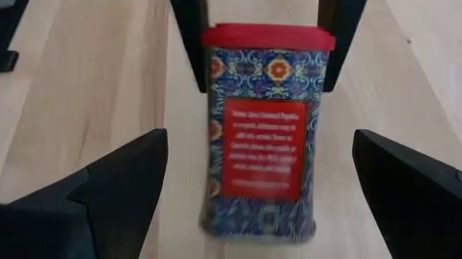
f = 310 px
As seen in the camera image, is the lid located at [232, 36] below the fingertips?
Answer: no
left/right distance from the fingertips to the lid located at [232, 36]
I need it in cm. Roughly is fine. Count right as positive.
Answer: -1
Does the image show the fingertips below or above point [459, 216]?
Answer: above
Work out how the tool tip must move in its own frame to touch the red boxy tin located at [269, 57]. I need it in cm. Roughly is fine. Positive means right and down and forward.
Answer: (+0, -3, +1)
